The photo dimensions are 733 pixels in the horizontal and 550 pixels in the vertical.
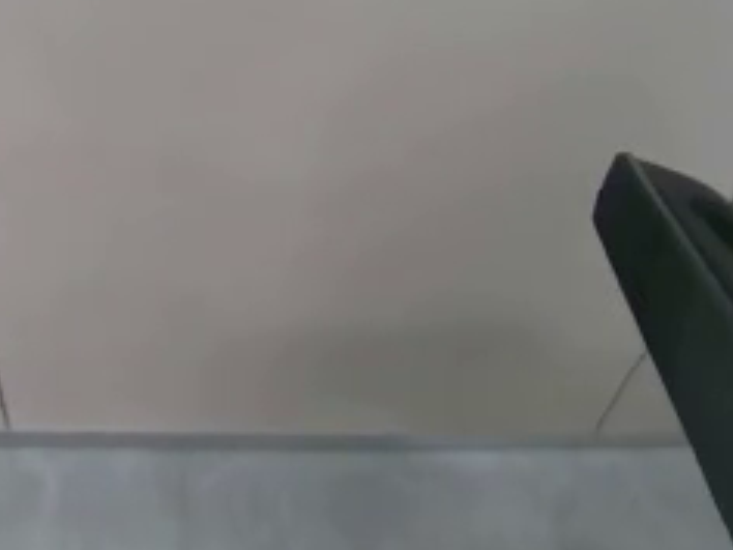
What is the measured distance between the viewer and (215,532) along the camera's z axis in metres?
0.82

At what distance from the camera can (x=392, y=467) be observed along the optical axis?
0.88 meters

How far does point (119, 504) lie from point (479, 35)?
0.53 metres

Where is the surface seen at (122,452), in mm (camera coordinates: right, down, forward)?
(-208, 152, 850)

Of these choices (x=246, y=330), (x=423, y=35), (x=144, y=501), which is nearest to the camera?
(x=423, y=35)

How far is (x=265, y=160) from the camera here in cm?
51.0

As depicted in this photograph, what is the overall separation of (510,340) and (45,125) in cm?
33.4

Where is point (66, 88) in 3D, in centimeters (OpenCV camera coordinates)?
(-13.9, -8.7, 45.3)

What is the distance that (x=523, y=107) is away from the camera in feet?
1.66

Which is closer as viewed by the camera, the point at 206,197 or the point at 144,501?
the point at 206,197

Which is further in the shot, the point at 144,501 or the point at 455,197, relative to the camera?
the point at 144,501

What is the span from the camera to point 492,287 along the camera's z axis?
0.62 m

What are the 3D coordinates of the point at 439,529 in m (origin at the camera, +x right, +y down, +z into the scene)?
(0.055, 0.206, 0.851)

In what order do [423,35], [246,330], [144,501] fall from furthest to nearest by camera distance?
[144,501], [246,330], [423,35]

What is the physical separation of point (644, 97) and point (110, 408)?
1.304ft

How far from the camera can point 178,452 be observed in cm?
85.7

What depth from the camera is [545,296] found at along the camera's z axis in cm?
63.3

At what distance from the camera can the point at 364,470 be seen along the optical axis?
0.87m

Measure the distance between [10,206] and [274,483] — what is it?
0.41m

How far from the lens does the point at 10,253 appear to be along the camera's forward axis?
0.54 metres

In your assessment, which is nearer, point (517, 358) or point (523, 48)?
point (523, 48)

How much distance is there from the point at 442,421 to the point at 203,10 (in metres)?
0.40

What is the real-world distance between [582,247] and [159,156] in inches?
9.76
